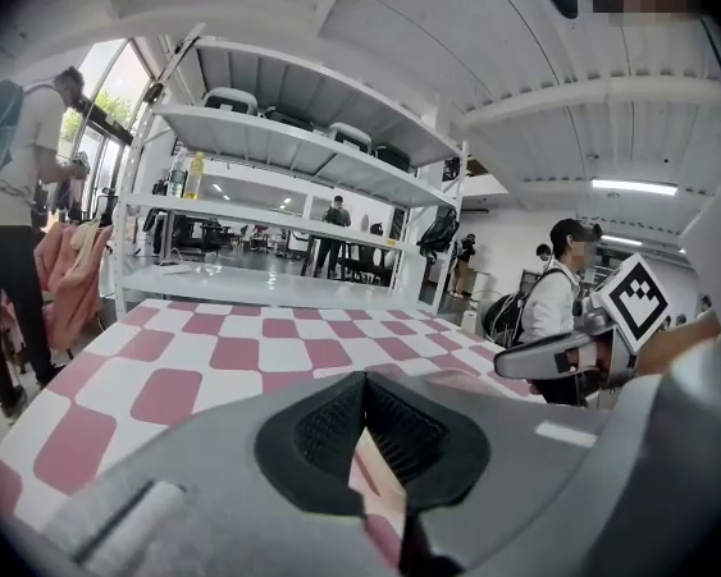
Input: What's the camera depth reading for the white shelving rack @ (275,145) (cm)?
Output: 86.5
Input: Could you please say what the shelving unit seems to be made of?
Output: The shelving unit seems to be made of painted metal.
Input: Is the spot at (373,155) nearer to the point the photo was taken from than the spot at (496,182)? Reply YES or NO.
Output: YES
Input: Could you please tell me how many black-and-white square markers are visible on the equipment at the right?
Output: There is one black-and-white square marker visible there.
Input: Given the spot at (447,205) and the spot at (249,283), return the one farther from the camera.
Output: spot at (447,205)
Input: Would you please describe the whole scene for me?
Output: This is a wide, bright indoor space seen through a fisheye lens, with a gripper in the foreground above a table. A shelving unit stands just beyond the table, and several people are standing around the room. There are large windows on the left and ceiling lights on the right.
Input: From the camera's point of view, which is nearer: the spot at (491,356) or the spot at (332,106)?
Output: spot at (491,356)
